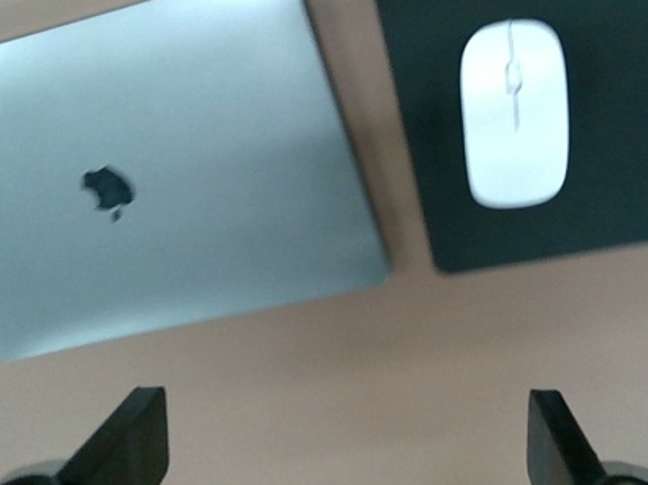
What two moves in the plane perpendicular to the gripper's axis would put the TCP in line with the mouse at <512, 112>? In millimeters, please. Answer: Right: 81 millimeters, up: 80 millimeters
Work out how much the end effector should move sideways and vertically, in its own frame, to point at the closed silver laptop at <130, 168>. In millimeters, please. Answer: Left: 146 millimeters, up: 47 millimeters
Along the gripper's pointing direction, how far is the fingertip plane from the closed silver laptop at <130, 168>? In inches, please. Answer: 8.3 inches
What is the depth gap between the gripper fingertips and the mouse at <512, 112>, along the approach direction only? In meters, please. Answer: 0.193 meters
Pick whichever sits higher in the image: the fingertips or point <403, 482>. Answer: The fingertips
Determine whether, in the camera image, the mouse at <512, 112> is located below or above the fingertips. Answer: Above
